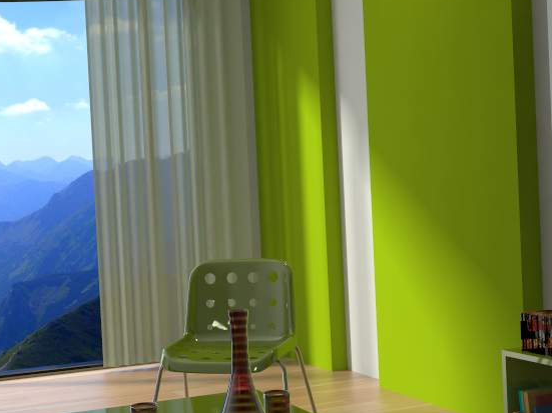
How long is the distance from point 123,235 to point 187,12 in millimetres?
1456

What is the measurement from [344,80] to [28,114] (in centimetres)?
710

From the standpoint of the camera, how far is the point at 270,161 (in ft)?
18.8

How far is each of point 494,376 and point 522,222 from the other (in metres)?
0.68

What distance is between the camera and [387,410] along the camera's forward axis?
4.15 m

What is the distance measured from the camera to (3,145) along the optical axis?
36.4 ft

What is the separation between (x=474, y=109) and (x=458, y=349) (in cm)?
107

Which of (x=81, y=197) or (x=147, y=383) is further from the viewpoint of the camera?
(x=81, y=197)

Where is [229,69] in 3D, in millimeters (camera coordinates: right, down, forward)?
(-297, -877, 5695)

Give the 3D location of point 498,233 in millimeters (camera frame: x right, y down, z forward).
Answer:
(919, 114, 3784)

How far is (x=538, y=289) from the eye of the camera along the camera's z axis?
370 centimetres

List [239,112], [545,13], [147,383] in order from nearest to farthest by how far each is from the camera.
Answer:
[545,13] → [147,383] → [239,112]

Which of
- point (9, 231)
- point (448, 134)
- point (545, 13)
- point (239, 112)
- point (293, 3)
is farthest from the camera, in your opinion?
point (9, 231)

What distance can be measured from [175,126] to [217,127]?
0.29 m

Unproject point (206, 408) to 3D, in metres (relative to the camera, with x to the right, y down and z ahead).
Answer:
(-0.22, 0.65, 2.81)

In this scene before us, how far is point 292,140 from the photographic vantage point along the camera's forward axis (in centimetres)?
543

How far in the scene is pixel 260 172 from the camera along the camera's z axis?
231 inches

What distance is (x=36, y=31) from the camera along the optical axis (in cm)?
1121

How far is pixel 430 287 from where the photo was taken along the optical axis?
13.9 feet

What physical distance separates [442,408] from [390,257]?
79 cm

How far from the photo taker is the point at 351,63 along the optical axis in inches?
196

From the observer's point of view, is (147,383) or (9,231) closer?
(147,383)

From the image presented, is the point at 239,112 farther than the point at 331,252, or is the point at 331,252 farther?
the point at 239,112
